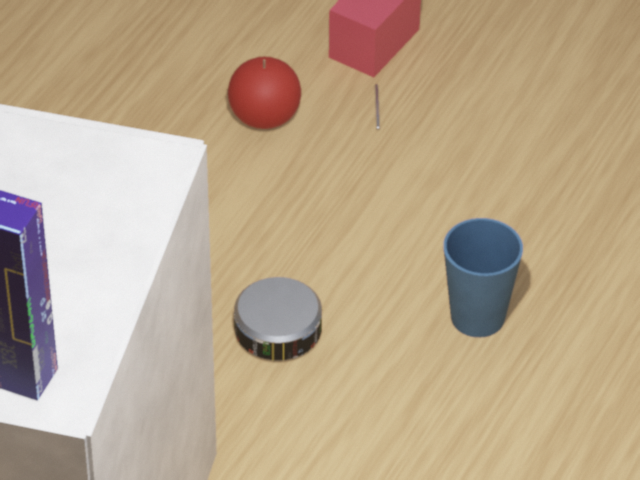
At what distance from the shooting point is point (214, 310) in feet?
8.39

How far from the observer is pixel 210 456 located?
2406mm

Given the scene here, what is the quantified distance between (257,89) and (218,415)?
0.39 meters

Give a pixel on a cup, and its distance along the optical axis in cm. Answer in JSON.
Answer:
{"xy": [481, 274], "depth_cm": 245.6}

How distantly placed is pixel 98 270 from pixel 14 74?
30.86 inches

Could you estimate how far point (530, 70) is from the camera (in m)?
2.80

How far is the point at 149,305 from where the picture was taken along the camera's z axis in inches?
80.53

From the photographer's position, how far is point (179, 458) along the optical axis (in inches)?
89.29

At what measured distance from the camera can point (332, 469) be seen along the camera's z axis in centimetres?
242.2

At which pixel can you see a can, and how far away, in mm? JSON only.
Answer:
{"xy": [278, 318], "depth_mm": 2504}

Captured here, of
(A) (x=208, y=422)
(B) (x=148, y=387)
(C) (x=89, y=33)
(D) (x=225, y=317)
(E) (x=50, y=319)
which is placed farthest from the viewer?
(C) (x=89, y=33)

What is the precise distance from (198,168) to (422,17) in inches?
30.66

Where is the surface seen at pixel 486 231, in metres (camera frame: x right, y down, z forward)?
(0.160, -0.008, 2.514)

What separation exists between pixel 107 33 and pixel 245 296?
447 mm

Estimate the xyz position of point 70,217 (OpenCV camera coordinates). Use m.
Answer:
(-0.199, -0.018, 2.087)

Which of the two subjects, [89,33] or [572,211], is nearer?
[572,211]

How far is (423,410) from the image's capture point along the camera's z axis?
247.2 cm

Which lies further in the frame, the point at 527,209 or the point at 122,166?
the point at 527,209

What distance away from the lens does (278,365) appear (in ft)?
8.23
